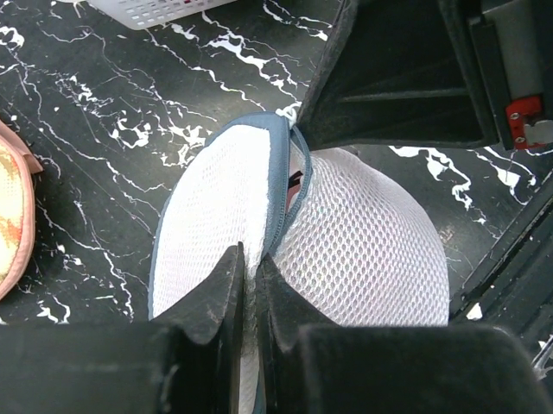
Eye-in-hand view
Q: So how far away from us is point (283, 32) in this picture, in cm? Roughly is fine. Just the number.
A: 37
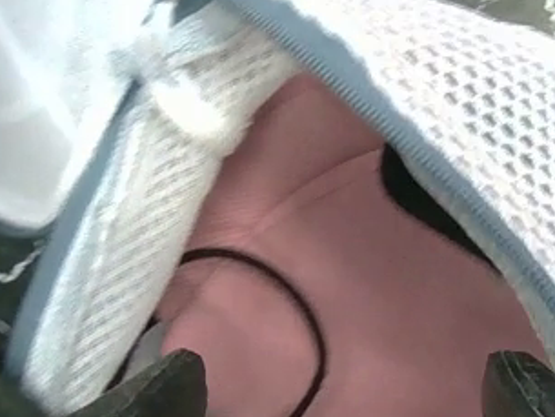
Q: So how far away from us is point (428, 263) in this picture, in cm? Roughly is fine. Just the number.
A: 21
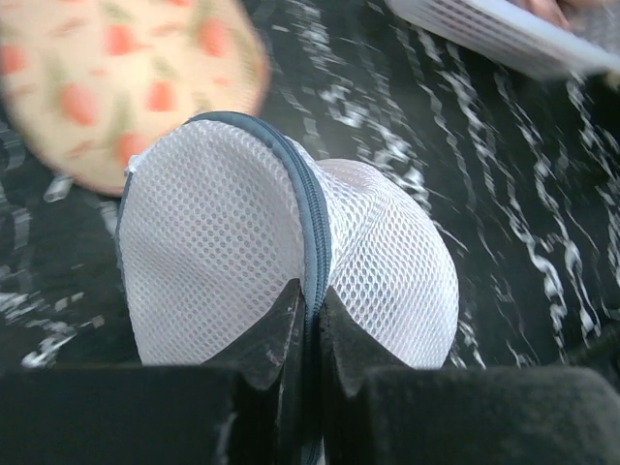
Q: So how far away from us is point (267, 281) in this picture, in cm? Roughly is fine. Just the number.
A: 14
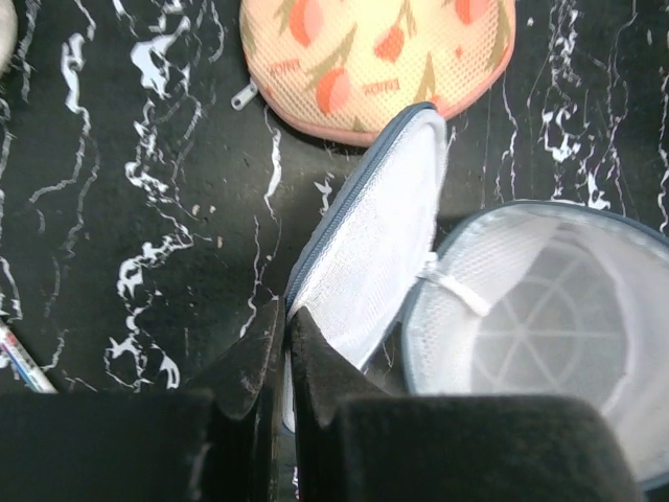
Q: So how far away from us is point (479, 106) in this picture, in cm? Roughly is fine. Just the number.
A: 35
